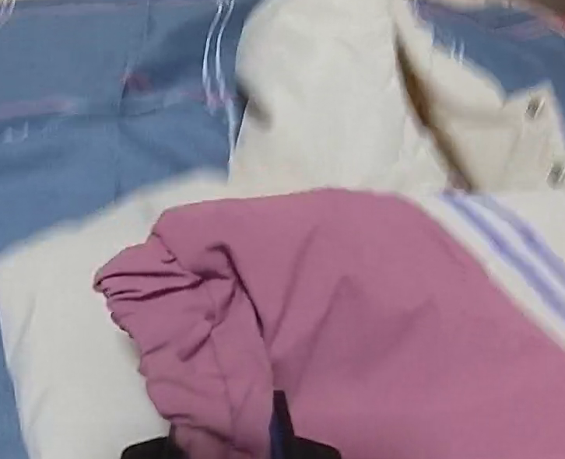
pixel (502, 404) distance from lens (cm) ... 13.4
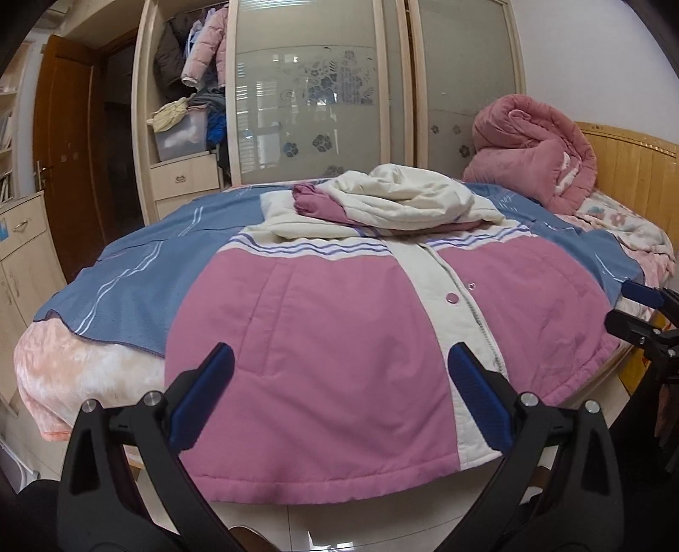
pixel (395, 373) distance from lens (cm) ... 19.9
